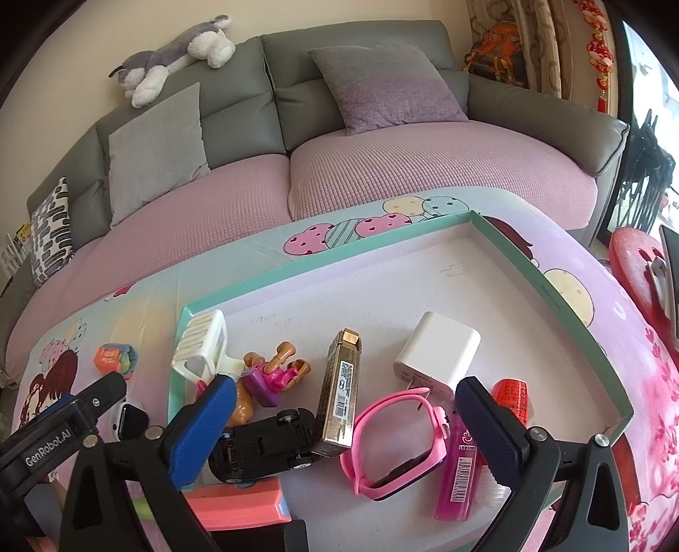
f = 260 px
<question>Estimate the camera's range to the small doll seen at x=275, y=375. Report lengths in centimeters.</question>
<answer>Looks like 14.1 cm.</answer>
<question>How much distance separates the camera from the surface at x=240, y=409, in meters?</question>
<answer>It's roughly 0.133 m from the lens.</answer>
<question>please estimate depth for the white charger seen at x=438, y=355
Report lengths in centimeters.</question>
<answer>13.7 cm, roughly.</answer>
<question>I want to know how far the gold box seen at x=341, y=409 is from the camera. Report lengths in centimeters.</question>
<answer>That's 11.7 cm.</answer>
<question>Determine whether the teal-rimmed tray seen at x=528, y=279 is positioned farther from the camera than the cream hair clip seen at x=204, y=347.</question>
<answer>yes</answer>
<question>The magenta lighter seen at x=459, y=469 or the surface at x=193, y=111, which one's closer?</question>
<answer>The magenta lighter seen at x=459, y=469 is nearer.</answer>
